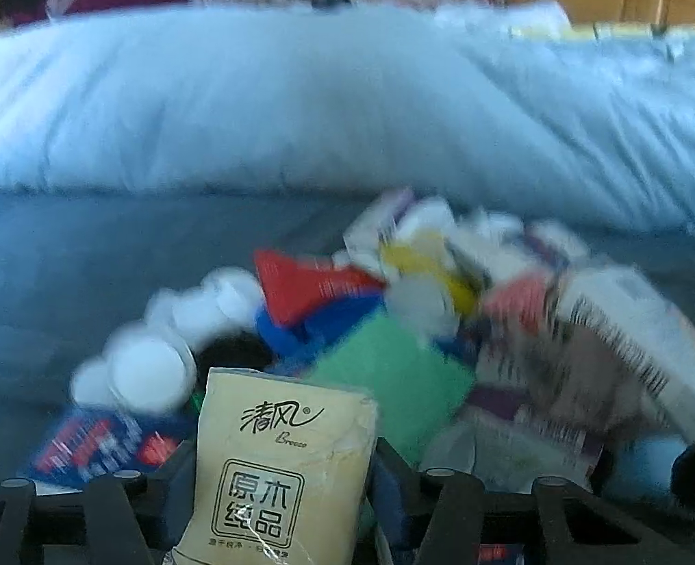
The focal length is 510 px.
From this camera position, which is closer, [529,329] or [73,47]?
[529,329]

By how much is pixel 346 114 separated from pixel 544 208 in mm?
224

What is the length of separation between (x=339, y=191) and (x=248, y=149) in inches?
4.08

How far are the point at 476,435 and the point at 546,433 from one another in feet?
0.10

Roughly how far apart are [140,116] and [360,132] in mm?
231

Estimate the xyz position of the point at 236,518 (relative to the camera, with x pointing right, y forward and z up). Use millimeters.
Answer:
(-26, 113, -57)

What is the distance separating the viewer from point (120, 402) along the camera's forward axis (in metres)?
0.20

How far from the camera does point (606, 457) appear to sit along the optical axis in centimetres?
19.9

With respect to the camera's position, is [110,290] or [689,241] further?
[689,241]

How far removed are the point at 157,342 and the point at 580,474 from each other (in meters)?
0.19

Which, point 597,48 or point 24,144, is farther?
point 597,48

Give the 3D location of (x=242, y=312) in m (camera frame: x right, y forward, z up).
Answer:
(-0.049, 0.237, -0.014)

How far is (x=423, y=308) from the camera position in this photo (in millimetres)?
236

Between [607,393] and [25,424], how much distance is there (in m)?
0.26

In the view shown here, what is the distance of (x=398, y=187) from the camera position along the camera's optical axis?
1.710 feet

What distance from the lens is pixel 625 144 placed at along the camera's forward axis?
48.2 centimetres

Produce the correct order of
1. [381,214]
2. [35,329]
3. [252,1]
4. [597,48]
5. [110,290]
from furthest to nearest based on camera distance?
1. [252,1]
2. [597,48]
3. [381,214]
4. [110,290]
5. [35,329]

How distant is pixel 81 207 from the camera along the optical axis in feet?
1.58

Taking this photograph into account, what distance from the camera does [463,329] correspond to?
231 mm

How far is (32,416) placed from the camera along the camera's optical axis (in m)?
0.21

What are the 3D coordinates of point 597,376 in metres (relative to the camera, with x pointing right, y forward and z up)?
(0.097, 0.178, -0.034)

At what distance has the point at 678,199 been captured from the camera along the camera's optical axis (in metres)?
0.48

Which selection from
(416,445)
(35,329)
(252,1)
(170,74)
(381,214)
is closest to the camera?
(416,445)
